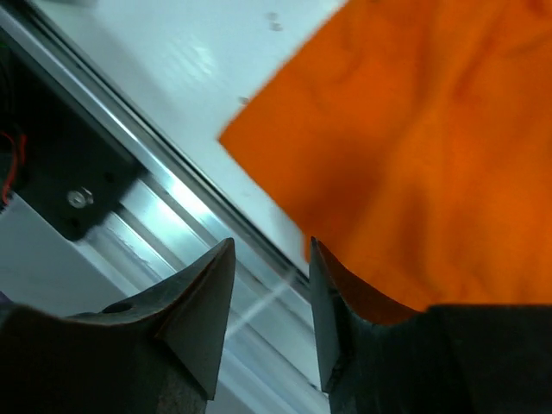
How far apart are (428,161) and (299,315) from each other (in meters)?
0.116

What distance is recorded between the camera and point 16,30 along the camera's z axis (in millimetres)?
185

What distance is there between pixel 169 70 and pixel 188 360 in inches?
6.00

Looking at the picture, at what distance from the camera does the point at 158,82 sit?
0.183 meters

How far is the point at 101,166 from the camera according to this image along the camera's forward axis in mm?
194

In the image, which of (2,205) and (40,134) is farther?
(2,205)

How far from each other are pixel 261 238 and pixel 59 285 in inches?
6.05

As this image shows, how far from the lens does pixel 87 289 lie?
23.2cm

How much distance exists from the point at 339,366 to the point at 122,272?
0.190 metres

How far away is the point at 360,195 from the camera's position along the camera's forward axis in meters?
0.178

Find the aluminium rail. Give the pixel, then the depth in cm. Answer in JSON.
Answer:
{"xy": [172, 207], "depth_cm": 20.2}

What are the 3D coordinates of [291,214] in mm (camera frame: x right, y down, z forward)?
(5, 5, 189)

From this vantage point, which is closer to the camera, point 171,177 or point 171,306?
point 171,306

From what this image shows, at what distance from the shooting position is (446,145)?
164 millimetres

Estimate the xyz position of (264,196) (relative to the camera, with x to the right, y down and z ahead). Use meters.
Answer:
(-0.011, -0.005, 0.191)

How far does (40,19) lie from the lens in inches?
7.32

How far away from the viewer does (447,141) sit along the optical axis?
16.3 cm
